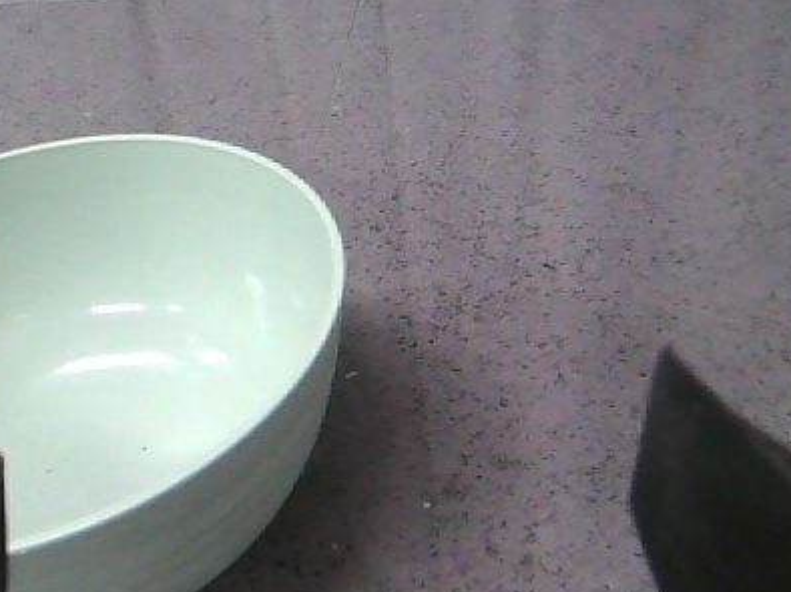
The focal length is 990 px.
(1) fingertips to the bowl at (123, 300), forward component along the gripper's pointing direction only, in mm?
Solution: 269 millimetres ahead.
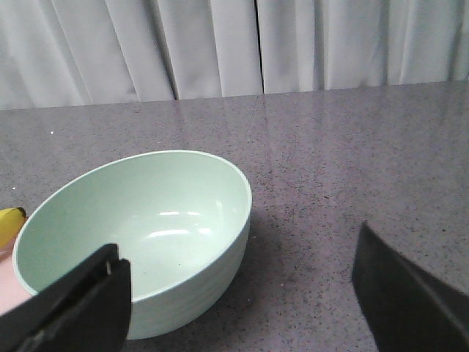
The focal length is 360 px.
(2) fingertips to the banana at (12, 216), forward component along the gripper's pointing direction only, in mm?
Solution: 279 millimetres ahead.
